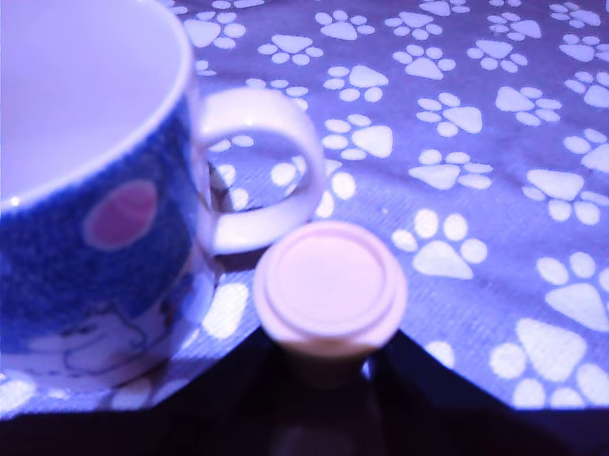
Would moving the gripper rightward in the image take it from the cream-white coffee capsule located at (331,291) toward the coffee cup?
No
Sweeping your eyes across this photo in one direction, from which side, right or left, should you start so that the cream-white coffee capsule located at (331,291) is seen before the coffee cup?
Right
